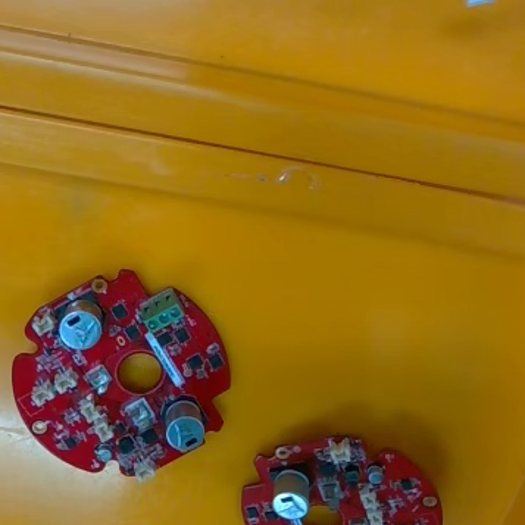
[request] I'd like the distance from the camera to the circuit board @ x=80, y=406.
A: 38 centimeters
B: 25 centimeters
[reply] B
[request] How wide do my fingers need to spread to hold the circuit board @ x=80, y=406?
A: 15 centimeters
B: 6 centimeters
C: 24 centimeters
D: 9 centimeters
[reply] D
